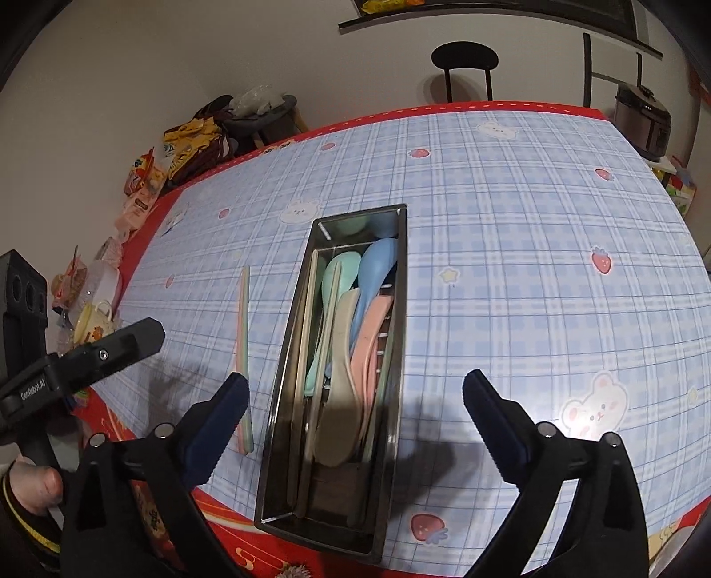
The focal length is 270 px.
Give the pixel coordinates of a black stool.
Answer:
[465,58]

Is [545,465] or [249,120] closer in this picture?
[545,465]

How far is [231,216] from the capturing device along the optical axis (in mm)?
432

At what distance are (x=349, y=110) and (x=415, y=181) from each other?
1045 mm

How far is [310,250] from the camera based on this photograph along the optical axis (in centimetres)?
25.4

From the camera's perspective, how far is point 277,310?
286 mm

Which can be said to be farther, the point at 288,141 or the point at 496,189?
the point at 288,141

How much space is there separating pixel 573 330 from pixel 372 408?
176 millimetres

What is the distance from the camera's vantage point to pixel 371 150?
1.256ft

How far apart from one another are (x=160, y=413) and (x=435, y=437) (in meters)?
0.338

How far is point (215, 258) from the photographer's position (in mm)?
385

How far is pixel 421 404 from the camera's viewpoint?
190 millimetres

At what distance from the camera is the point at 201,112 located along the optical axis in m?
0.887

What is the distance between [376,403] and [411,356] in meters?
0.048

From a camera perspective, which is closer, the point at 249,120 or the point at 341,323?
the point at 341,323

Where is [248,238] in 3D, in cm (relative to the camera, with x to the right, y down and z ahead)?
(-15.4, -8.4, 37.5)

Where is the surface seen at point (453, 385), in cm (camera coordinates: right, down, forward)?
(7.5, 6.7, 18.9)

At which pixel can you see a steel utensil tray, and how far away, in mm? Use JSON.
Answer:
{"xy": [397, 355], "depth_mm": 176}

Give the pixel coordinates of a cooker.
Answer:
(644, 119)

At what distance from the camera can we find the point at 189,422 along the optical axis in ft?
0.233
